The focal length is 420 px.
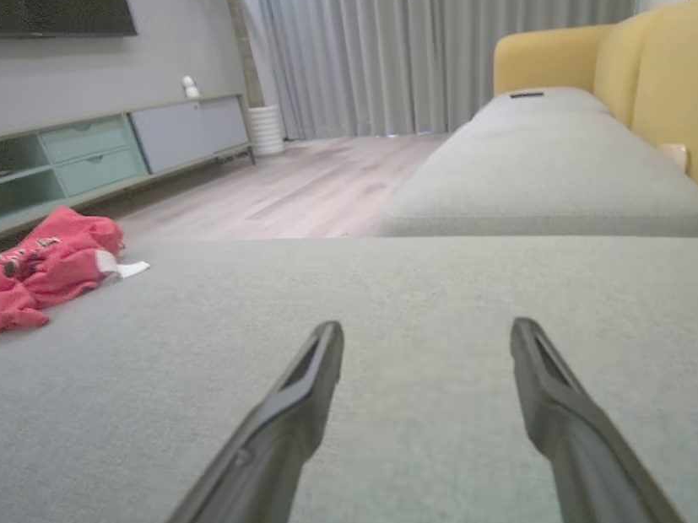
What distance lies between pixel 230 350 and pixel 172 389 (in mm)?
45

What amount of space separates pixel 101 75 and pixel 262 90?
4.166ft

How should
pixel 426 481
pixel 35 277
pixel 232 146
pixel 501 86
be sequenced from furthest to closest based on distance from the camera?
pixel 232 146 → pixel 501 86 → pixel 35 277 → pixel 426 481

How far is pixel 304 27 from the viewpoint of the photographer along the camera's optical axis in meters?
3.959

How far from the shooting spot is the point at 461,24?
3.429 m

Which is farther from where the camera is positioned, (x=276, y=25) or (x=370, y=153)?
(x=276, y=25)

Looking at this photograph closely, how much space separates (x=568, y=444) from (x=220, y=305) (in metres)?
0.350

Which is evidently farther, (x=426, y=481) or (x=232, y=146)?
(x=232, y=146)

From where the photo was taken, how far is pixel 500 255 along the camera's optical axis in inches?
15.20

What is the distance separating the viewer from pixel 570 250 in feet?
1.250

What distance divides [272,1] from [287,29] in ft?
0.826

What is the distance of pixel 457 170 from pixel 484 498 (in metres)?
0.708

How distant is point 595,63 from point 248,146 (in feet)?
7.919

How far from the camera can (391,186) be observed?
2253 mm

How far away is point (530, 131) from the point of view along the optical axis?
40.74 inches

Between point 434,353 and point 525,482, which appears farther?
point 434,353

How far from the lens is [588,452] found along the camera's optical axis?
0.061 metres

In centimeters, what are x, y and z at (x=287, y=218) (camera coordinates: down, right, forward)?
(-18.9, -27.1, 197.7)

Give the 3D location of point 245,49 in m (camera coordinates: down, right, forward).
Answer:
(-1.644, -0.788, 3.537)

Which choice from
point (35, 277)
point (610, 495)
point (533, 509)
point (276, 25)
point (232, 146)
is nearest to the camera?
point (610, 495)

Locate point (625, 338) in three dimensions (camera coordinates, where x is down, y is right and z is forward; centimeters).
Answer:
(4.9, 17.8, 24.0)

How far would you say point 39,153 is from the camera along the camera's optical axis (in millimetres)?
2046

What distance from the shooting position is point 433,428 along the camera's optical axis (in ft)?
0.695
